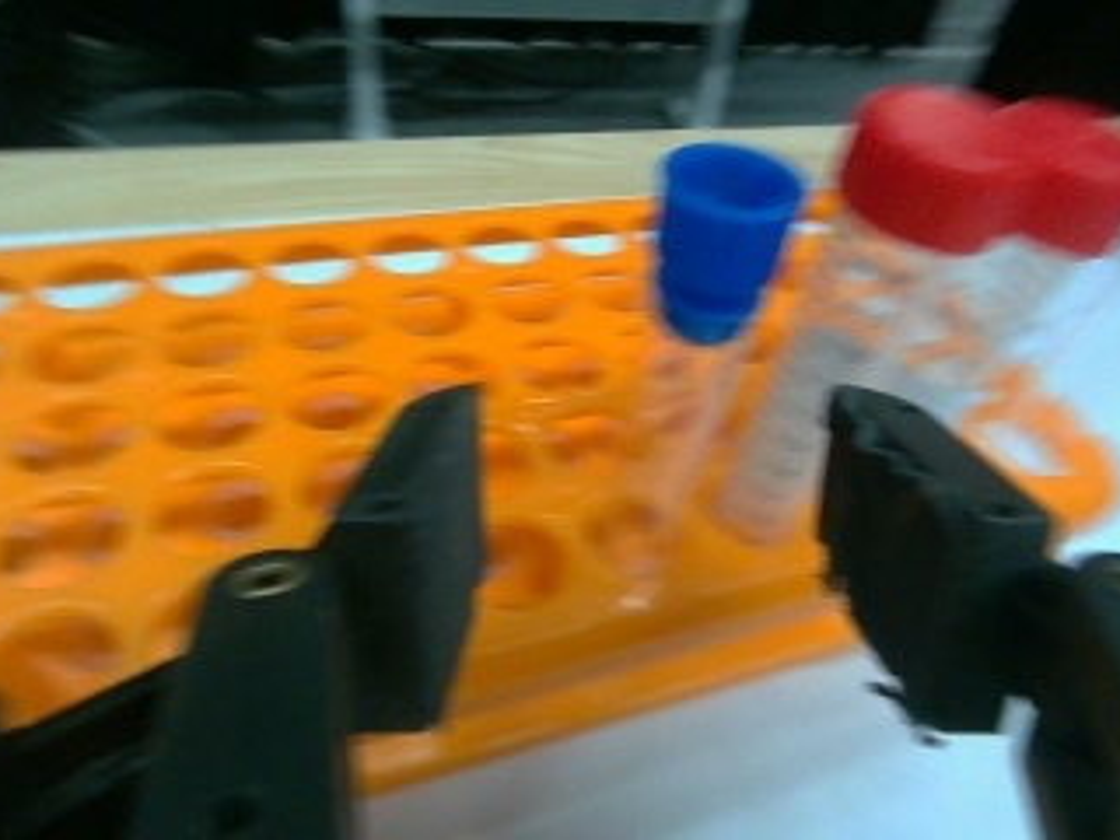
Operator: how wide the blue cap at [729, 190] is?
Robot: About 13 millimeters.
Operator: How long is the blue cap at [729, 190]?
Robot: around 22 millimeters
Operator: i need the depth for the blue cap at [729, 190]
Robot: It's about 84 millimeters away.
